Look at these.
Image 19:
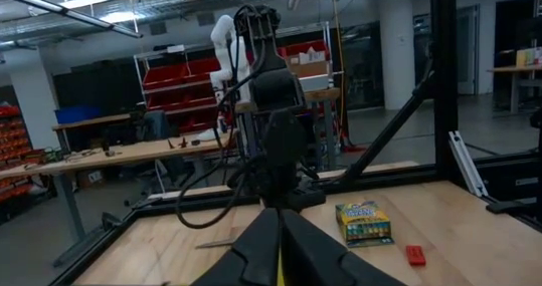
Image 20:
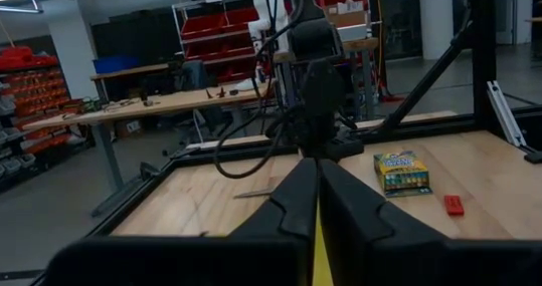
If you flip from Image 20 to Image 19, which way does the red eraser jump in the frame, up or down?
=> down
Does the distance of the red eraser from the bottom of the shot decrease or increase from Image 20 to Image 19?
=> decrease
